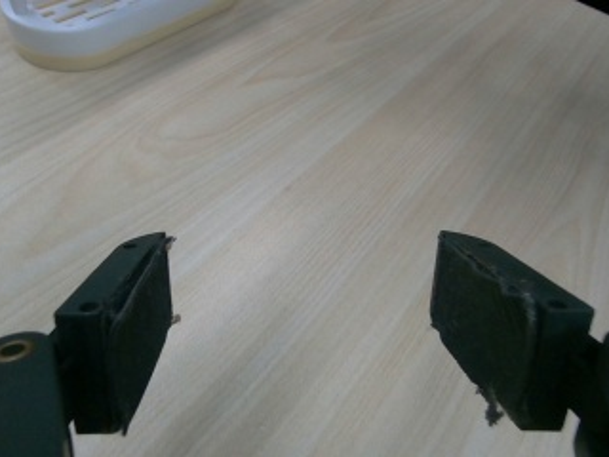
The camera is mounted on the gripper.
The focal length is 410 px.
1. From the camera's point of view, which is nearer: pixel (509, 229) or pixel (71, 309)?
pixel (71, 309)
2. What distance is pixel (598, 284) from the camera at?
roughly 0.219 m
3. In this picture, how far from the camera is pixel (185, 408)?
roughly 0.141 m
